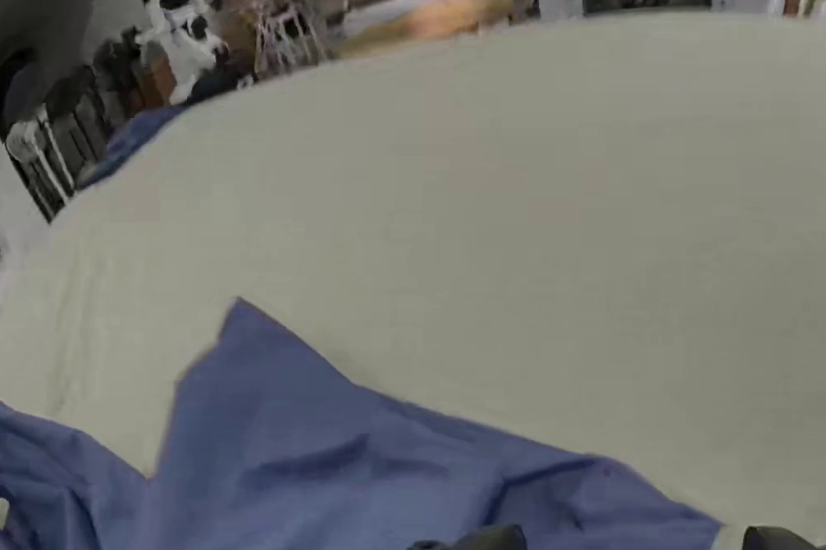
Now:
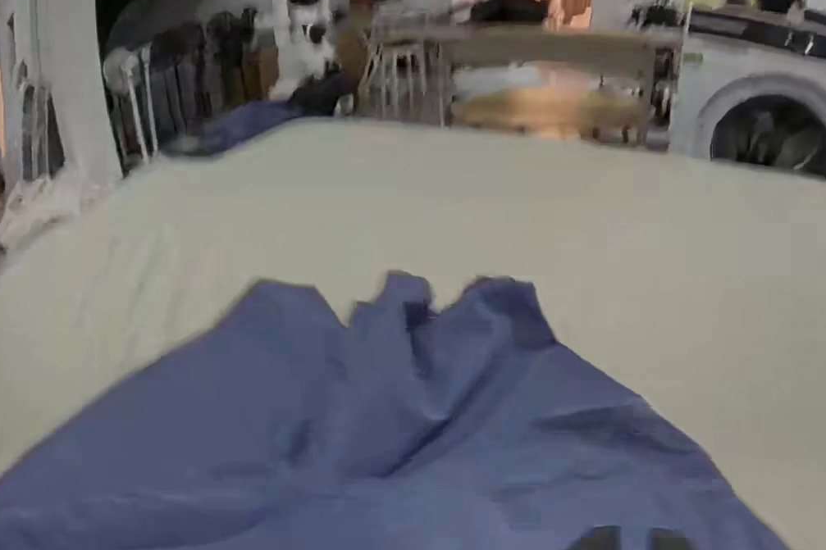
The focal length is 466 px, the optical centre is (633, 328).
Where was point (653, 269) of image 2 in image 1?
[449, 118]
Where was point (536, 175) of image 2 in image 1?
[372, 78]
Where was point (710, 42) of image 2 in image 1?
out of view
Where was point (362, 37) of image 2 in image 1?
[246, 15]
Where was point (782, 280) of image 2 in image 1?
[580, 94]
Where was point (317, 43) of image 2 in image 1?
[201, 37]
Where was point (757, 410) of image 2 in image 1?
[509, 201]
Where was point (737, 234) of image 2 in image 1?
[548, 69]
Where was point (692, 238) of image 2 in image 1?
[499, 83]
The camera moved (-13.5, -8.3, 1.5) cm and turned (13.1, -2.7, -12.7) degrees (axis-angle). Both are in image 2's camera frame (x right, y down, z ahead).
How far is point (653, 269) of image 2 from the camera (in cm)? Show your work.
In image 1: (449, 118)
Lens distortion: too large to triangulate
Depth by eye ≈ 42.5 cm
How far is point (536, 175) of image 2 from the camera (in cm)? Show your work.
In image 1: (372, 78)
Lens distortion: too large to triangulate
Depth by eye ≈ 59.7 cm
